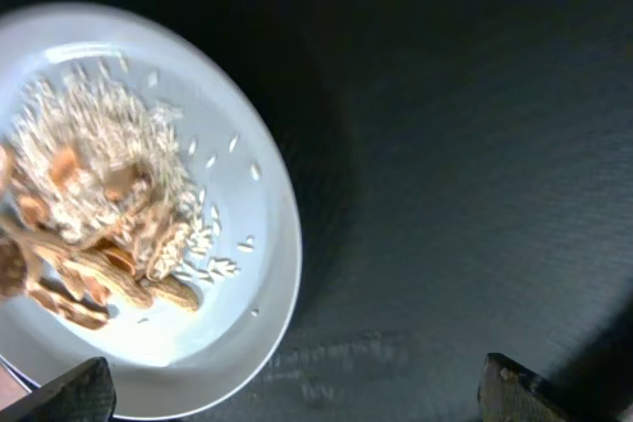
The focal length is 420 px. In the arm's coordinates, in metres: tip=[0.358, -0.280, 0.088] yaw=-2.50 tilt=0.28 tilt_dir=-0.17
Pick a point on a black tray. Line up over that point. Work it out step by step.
Black tray: pixel (487, 123)
Where the gripper would land: (341, 257)
Gap right in the image ≈ 0.054 m
Gap up in the image ≈ 0.057 m
Image right, in the arm's axes = (cos(yaw), sin(yaw)) = (cos(-2.50), sin(-2.50)) = (-0.801, -0.598)
Image up, in the arm's axes = (-sin(yaw), cos(yaw)) = (0.598, -0.801)
Move = gap right * image right + gap up * image up = 0.054 * (-0.801, -0.598) + 0.057 * (0.598, -0.801) = (-0.009, -0.078) m
Goal = tip + move = (0.358, -0.280) + (-0.009, -0.078) = (0.349, -0.358) m
Length of the move = sqrt((-0.009)^2 + (-0.078)^2) = 0.079 m
Lined up before moving (within 0.02 m)? 0.079 >= 0.02, so no
